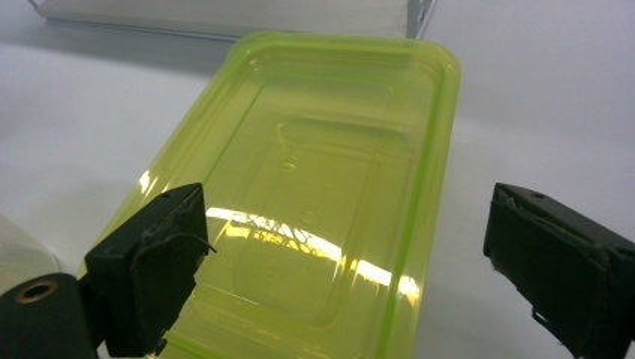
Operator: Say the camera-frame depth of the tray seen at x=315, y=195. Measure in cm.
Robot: approx. 17.5 cm
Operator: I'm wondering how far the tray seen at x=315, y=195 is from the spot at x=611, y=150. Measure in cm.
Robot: approx. 15.1 cm
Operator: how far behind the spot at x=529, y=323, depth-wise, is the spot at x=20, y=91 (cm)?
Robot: approx. 15.1 cm
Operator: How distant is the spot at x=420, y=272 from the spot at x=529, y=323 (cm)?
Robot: approx. 4.5 cm
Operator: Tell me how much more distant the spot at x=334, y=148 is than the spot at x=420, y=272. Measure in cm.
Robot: approx. 4.5 cm
